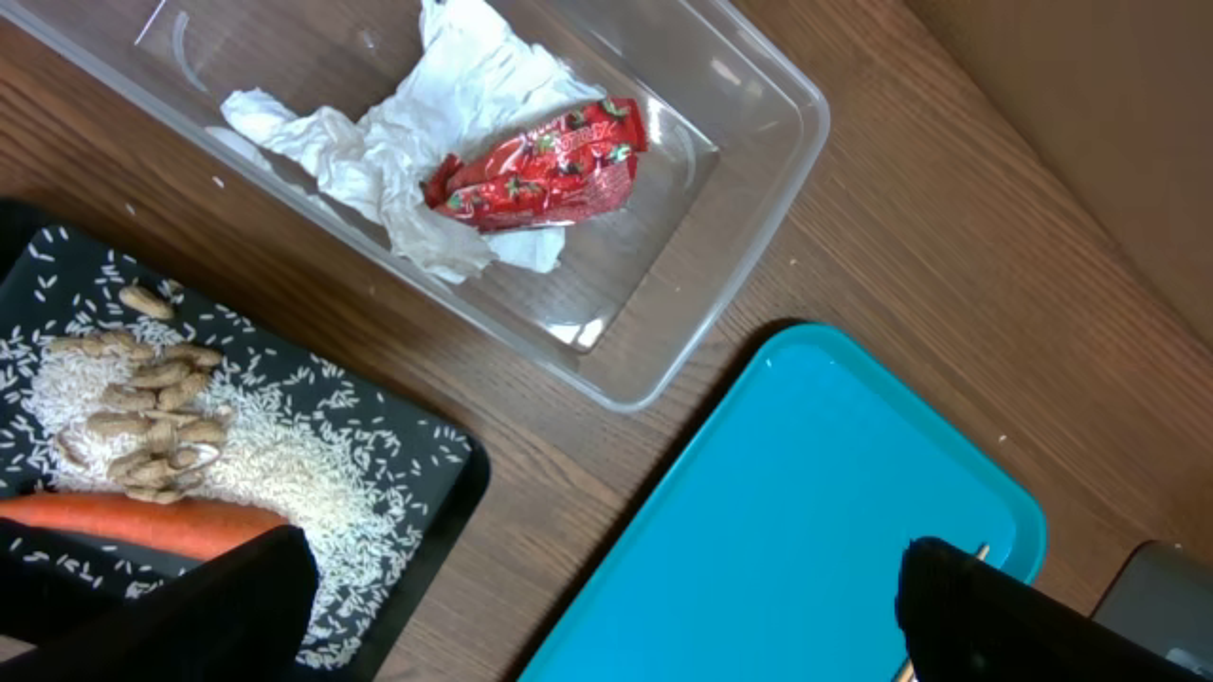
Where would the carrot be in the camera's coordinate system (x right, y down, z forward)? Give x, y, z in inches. (-8.6, 3.9, 12.6)
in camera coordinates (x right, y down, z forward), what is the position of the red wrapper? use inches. (-1.1, -3.3, 12.1)
